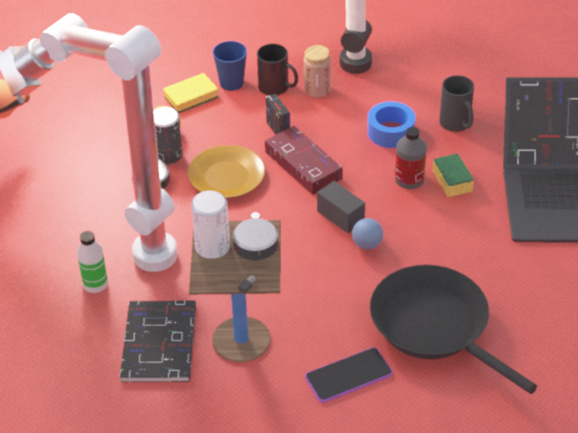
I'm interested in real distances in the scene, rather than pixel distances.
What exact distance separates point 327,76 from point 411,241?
1.712ft

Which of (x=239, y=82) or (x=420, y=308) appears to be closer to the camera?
(x=420, y=308)

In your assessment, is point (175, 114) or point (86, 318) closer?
point (86, 318)

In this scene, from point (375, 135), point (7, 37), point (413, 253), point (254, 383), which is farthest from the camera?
point (7, 37)

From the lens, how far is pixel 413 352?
2636 mm

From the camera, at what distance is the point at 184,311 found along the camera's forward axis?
2.757 meters

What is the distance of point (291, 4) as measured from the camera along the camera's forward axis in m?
3.524

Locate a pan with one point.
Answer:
(435, 316)

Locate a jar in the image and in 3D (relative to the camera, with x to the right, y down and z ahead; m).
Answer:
(317, 71), at (0.067, -0.343, 3.188)

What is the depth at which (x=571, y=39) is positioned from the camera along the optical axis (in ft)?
11.146

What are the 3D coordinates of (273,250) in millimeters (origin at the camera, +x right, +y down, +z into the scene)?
(-30, 63, 2528)

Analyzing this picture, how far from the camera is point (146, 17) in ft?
11.460

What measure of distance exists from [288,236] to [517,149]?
56.2cm

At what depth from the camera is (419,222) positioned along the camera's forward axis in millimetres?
2947

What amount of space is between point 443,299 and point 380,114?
0.568 metres

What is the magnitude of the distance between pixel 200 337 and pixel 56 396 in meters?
0.311

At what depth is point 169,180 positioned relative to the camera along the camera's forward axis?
3043 millimetres

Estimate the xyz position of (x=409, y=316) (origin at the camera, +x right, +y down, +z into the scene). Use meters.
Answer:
(0.246, 0.204, 2.751)

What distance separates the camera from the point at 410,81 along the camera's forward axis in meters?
3.290
